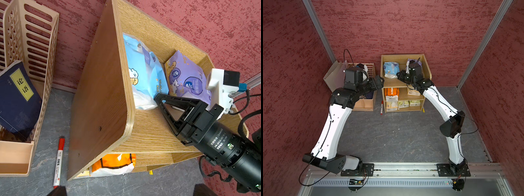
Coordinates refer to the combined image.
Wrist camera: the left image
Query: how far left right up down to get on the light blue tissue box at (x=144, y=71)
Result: Right: 1.0 inches, up: 1.7 inches
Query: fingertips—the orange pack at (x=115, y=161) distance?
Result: 7.7 inches
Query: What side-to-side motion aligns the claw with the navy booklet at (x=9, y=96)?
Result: Left: 11.9 inches
